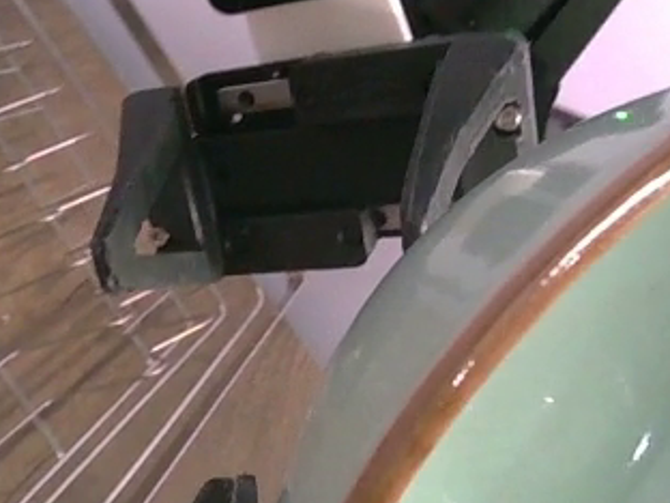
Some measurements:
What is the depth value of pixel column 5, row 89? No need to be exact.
0.56 m
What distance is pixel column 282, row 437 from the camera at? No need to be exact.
0.66 m
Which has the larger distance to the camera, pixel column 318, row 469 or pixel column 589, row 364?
pixel column 589, row 364
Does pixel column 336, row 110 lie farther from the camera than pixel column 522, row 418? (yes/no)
yes
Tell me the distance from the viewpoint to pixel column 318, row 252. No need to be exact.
0.28 m
